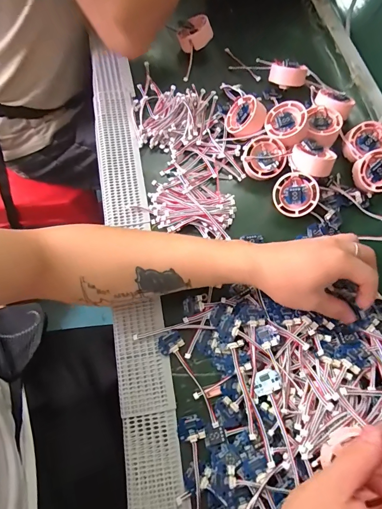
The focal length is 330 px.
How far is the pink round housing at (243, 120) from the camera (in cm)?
45.5
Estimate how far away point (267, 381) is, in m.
0.327
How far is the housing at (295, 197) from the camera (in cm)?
41.6
